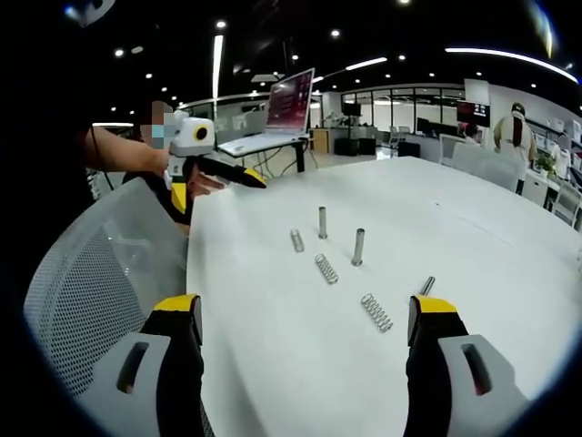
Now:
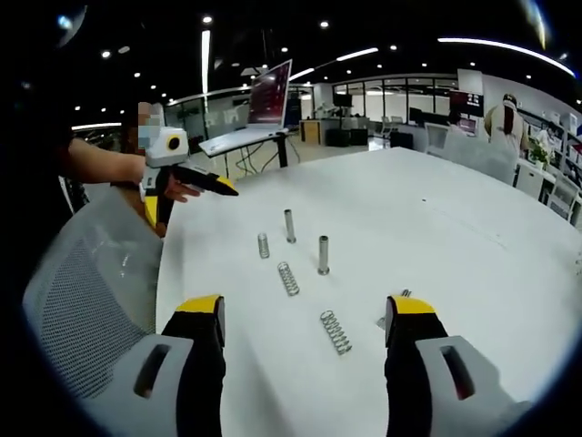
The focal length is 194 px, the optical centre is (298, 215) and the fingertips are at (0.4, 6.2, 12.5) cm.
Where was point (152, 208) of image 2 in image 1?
[181, 194]
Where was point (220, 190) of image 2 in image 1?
[247, 183]
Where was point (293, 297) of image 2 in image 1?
[332, 285]
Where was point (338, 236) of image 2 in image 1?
[370, 231]
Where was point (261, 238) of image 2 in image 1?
[294, 234]
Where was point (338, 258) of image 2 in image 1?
[370, 251]
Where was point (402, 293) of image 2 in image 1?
[427, 280]
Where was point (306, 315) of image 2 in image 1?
[345, 300]
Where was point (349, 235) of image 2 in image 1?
[376, 232]
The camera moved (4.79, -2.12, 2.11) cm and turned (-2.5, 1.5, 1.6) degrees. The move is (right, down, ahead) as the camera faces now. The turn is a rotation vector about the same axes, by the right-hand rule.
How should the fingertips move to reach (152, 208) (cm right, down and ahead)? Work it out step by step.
Match in image 1: (181, 194)
Lens distortion: too large to triangulate
Estimated depth ≈ 21.3 cm
Right of the camera ≈ -20.5 cm
Down from the camera ≈ -1.0 cm
From the fingertips = (right, down, depth) - fingertips = (-20.5, -1.0, 21.3) - (0.4, 6.2, 12.5) = (-20.9, -7.2, 8.8) cm
Between the fingers? no
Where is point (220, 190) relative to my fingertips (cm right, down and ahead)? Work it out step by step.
Match in image 1: (247, 183)
Lens distortion: too large to triangulate
Estimated depth ≈ 32.0 cm
Right of the camera ≈ -13.8 cm
Down from the camera ≈ -4.3 cm
From the fingertips = (right, down, depth) - fingertips = (-13.8, -4.3, 32.0) - (0.4, 6.2, 12.5) = (-14.2, -10.5, 19.5) cm
Between the fingers? no
